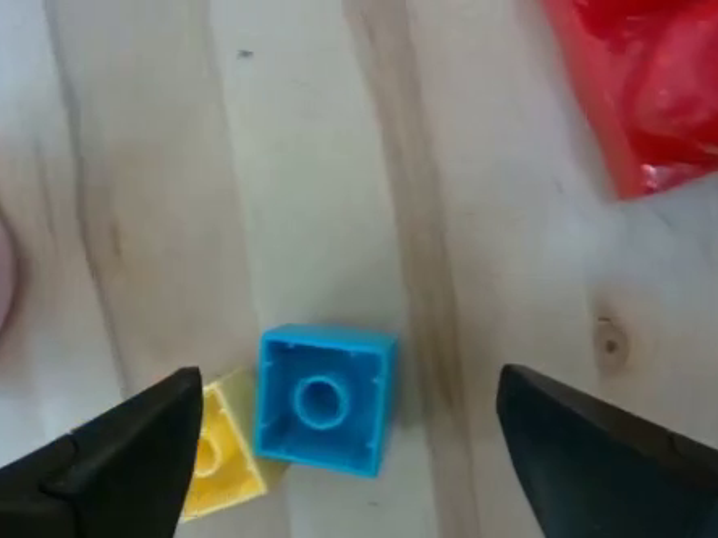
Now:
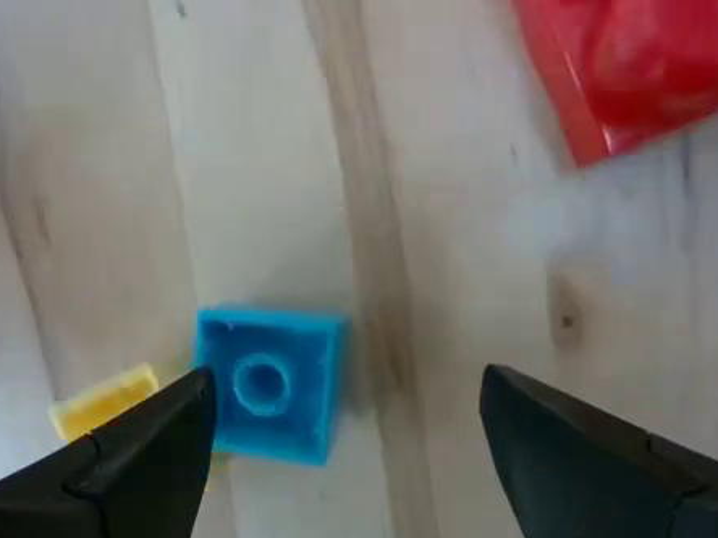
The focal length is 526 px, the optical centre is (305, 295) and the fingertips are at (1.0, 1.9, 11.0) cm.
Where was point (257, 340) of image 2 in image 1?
[316, 359]
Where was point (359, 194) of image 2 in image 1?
[409, 221]
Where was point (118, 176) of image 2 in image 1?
[187, 205]
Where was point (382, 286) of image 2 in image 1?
[430, 307]
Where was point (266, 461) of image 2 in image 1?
[321, 471]
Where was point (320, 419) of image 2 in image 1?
[374, 433]
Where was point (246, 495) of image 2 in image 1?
[301, 502]
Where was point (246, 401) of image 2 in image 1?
[306, 416]
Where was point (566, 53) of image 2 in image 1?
[609, 98]
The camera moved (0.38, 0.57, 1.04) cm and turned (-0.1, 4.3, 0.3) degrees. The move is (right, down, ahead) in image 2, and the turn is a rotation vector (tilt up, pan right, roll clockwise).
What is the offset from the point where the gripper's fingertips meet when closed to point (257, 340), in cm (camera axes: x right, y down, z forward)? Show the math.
Match in image 1: (316, 359)
Lens distortion: small
With the camera's turn undone = (316, 359) rotated by (0.1, -4.3, -0.3) degrees = (277, 358)
Parallax in x = 277 − 257 = 20 px
Pixels from centre = 277 − 305 = -28 px
Depth = (focal length × move right − pixels from centre × move ahead) ÷ parallax = (526 × 0.38 − (-28) × 1.04) ÷ 20 = (199.88 − (-29.12)) ÷ 20 = 229 ÷ 20 = 11.4 cm
Right of the camera = (x − centre x) × depth ÷ focal length = (257 − 305) × 11.4 ÷ 526 = -1.0 cm
Down from the camera = (y − centre y) × depth ÷ focal length = (340 − 295) × 11.4 ÷ 526 = 1.0 cm
Offset = (right, down, depth) − fingertips = (-1.0, 1.0, 11.4) − (1.0, 1.9, 11.0) = (-2.0, -0.9, 0.4) cm
If I closed now, would that point be between the fingertips? maybe
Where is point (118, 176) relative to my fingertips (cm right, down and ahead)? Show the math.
Match in image 1: (187, 205)
Lens distortion: small
With the camera's turn undone = (187, 205) rotated by (0.1, -4.3, -0.3) degrees = (144, 203)
Parallax in y = 203 − 176 = 27 px
Pixels from centre = 203 − 295 = -92 px
Depth = (focal length × move down − pixels from centre × move ahead) ÷ parallax = (526 × 0.57 − (-92) × 1.04) ÷ 27 = (299.82 − (-95.68)) ÷ 27 = 395.5 ÷ 27 = 14.6 cm
Right of the camera = (x − centre x) × depth ÷ focal length = (118 − 305) × 14.6 ÷ 526 = -5.2 cm
Down from the camera = (y − centre y) × depth ÷ focal length = (176 − 295) × 14.6 ÷ 526 = -3.3 cm
Offset = (right, down, depth) − fingertips = (-5.2, -3.3, 14.6) − (1.0, 1.9, 11.0) = (-6.2, -5.2, 3.6) cm
If I closed now, would that point be between the fingertips? no
